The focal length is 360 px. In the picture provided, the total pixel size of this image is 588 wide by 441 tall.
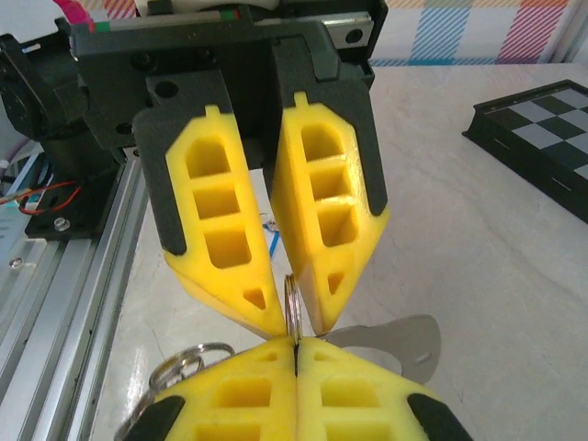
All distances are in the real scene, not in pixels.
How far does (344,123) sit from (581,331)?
312 mm

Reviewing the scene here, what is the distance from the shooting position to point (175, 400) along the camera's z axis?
63 mm

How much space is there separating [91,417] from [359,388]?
252 millimetres

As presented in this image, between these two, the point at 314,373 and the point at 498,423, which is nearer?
the point at 314,373

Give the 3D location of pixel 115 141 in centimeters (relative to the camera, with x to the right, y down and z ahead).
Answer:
(-6.0, -2.8, 12.4)

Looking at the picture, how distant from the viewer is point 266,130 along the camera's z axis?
0.129 m

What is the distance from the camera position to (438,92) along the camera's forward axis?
1.840ft

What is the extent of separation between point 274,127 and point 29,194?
13.90 inches

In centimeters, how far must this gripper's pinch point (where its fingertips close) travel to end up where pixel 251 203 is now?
4.2

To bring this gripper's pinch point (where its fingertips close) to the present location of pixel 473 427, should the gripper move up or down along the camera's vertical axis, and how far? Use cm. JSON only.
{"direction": "down", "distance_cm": 10.4}

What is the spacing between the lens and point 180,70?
0.104 m

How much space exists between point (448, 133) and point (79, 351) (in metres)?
0.480

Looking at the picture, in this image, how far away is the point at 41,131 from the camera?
0.320 meters

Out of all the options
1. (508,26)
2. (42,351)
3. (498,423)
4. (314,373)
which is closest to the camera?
(314,373)

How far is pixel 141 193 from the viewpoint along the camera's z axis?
39.2cm

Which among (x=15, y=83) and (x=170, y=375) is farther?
(x=15, y=83)

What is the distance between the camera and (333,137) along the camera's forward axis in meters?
0.104

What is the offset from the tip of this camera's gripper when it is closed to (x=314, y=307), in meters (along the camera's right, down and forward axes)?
(0.006, -0.011, 0.009)

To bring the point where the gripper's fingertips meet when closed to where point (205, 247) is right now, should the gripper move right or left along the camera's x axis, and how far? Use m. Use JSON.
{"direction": "left", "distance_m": 0.023}

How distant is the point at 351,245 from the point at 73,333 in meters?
0.274

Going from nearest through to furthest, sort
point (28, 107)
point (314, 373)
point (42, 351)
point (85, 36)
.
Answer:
point (314, 373) < point (85, 36) < point (42, 351) < point (28, 107)

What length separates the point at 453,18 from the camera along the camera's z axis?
0.630 metres

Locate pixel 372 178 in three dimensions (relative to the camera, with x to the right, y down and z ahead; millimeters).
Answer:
(24, -12, 103)

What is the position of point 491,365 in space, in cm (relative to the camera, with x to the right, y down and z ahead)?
(15.3, 10.9, 27.0)

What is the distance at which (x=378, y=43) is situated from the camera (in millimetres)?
649

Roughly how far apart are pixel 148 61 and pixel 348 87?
57 millimetres

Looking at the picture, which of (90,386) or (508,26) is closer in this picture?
(90,386)
